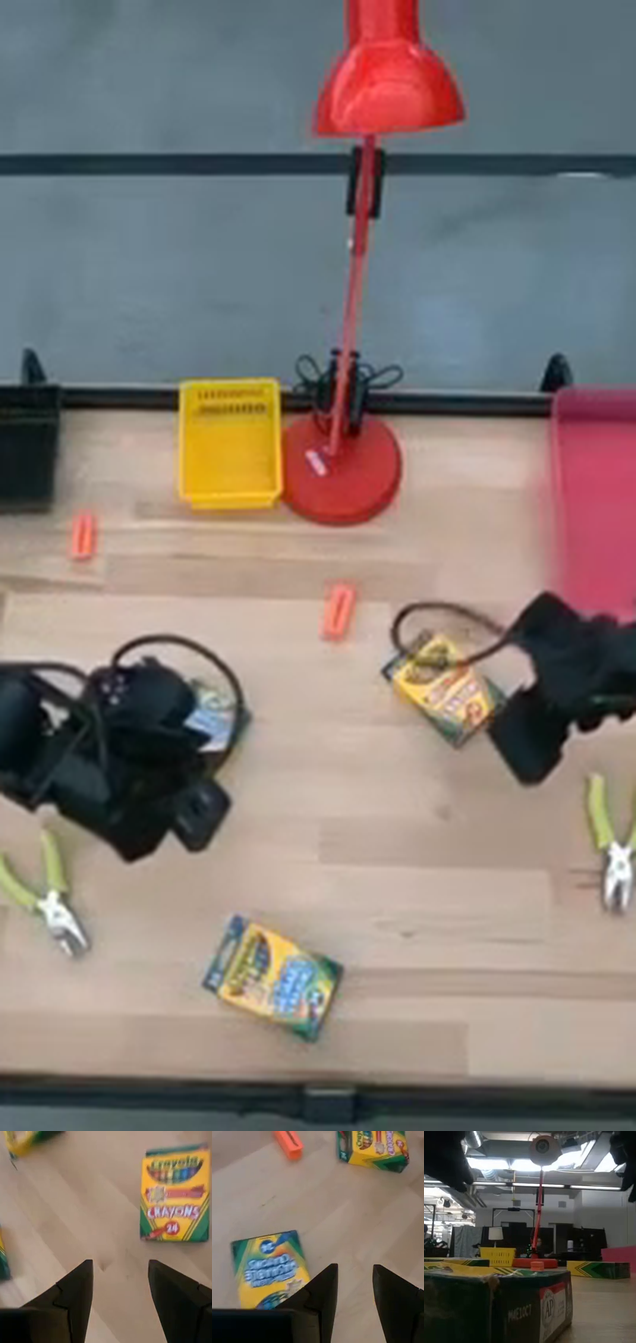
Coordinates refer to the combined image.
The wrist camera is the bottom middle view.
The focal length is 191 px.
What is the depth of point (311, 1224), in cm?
25.9
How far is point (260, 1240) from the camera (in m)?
0.21
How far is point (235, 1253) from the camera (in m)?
0.20
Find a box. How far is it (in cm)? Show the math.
Position in the image: (267, 1269)
Endpoints: (236, 1277), (305, 1264)
Apparent size = √((305 - 236)² + (1277 - 1264)²) = 70 px
Real size ≈ 7.1 cm
Depth = focal length × real size / apparent size = 191 × 7.1 / 70 = 19.4 cm
